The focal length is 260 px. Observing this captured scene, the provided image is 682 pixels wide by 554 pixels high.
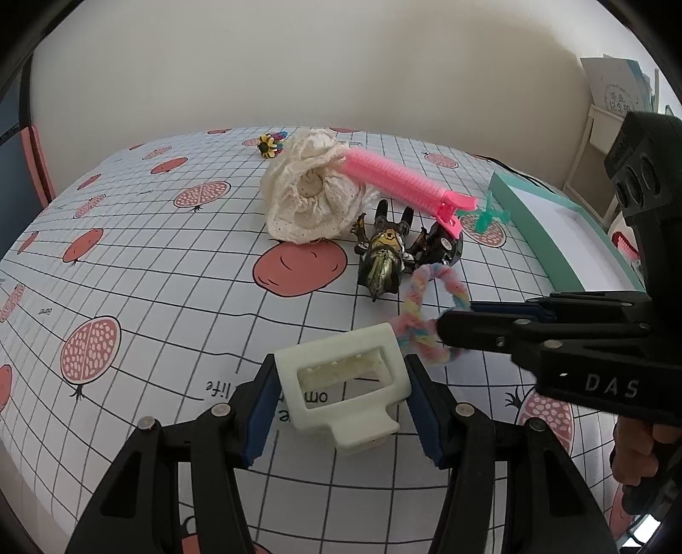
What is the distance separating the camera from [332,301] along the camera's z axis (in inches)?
6.73

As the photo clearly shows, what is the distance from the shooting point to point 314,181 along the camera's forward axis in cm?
19.9

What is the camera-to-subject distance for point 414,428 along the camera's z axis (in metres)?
0.118

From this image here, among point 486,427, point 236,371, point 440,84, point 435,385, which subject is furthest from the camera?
point 440,84

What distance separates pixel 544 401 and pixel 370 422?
0.133m

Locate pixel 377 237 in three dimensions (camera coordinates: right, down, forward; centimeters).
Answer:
(2.6, -3.7, 17.2)

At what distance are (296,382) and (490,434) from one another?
0.237ft

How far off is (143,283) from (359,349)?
0.600 feet

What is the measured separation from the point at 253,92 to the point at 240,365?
0.650 meters

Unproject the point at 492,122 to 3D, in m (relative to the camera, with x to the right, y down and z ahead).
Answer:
(0.374, -0.419, 0.459)

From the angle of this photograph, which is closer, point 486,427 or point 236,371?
point 486,427

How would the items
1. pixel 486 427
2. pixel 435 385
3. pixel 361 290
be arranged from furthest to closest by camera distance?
pixel 361 290 → pixel 435 385 → pixel 486 427

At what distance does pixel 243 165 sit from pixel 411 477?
15.27 inches

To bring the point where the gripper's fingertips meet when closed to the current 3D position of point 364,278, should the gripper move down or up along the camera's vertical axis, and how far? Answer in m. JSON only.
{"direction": "up", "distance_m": 0.043}

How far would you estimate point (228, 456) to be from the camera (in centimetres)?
6.1

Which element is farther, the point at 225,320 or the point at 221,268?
the point at 221,268

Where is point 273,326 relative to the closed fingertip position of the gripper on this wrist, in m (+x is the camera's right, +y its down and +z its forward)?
(-0.040, -0.015, 0.024)

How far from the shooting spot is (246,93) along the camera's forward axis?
0.477 metres

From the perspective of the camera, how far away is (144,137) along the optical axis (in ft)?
1.775

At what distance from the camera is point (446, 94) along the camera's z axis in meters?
0.438

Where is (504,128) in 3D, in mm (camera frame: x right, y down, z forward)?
(411, -410, 462)

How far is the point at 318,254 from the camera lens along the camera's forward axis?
0.659 feet

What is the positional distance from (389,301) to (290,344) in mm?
71

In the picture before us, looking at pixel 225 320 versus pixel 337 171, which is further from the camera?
pixel 337 171

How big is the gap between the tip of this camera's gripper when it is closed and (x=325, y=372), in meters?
0.020

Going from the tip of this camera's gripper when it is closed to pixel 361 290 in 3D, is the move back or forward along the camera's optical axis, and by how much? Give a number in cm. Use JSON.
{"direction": "forward", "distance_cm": 4.8}

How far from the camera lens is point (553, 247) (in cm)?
20.0
